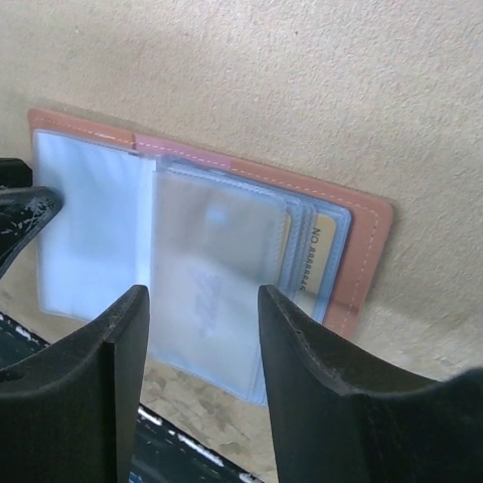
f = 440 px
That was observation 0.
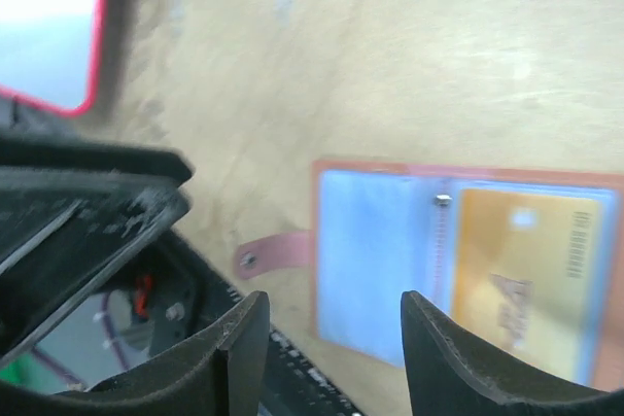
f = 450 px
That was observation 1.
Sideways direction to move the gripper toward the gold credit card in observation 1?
Right.
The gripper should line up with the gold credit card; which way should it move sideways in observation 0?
Right.
